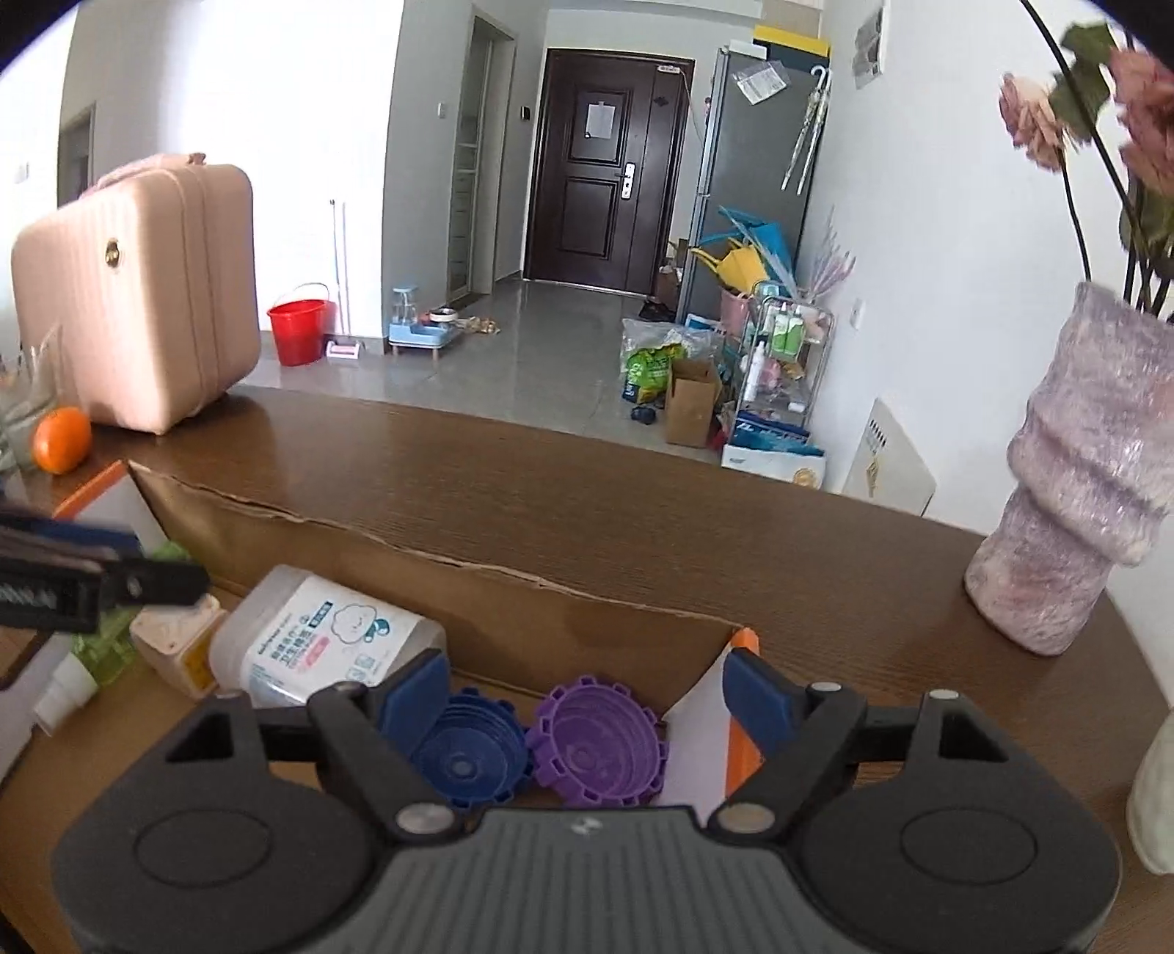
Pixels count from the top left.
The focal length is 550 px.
Relative position in the image: is the white jar seen at <303, 634> right or left of the cardboard box seen at <695, 385>?
left

Quick check: is the cardboard box seen at <695, 385> narrow enough for fingers that open to 30 cm? Yes or no?
yes

To get to the white jar seen at <303, 634>, what vertical direction in the photo does the cardboard box seen at <695, 385> need to move in?
down

The white jar seen at <303, 634> is fixed in place. Closer to the camera or farther from it: which way does the cardboard box seen at <695, 385> have to go to reach it?
closer

